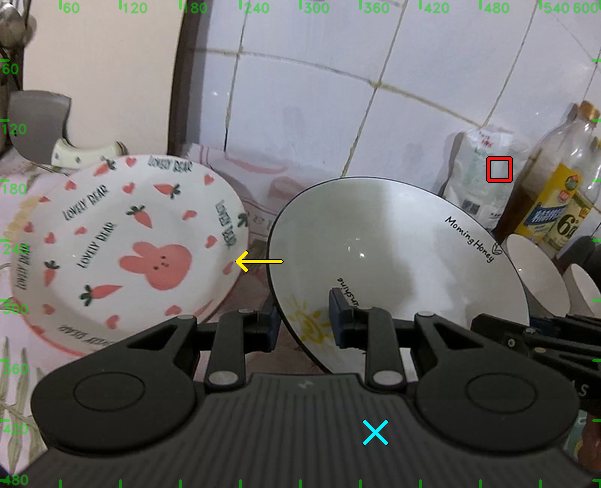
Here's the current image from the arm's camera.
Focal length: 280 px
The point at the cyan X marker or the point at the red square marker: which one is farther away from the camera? I'd go with the point at the red square marker.
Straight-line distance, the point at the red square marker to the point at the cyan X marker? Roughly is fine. About 35 centimeters apart.
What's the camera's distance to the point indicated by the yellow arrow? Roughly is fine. About 18 centimeters from the camera.
